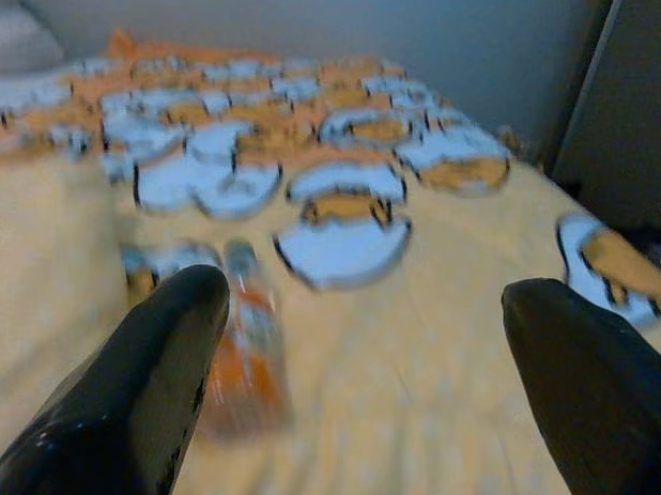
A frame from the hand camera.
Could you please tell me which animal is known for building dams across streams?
The beaver

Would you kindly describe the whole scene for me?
The blurry view looks across what appears to be a bed covered in yellowish fabric with a blue, orange and dark-outlined print. A clear bottle with orange contents is on the fabric between two dark gripper fingers. A plain bluish-grey wall is in the background.

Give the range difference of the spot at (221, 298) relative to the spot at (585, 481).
The spot at (221, 298) is farther by 3.0 centimetres.

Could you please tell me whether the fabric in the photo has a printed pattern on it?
Yes, the fabric has a printed pattern on it.

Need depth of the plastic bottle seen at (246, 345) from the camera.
Its depth is about 26.3 centimetres.

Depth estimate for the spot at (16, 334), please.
Close to 25.4 centimetres.

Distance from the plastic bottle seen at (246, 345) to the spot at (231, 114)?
~56.0 centimetres

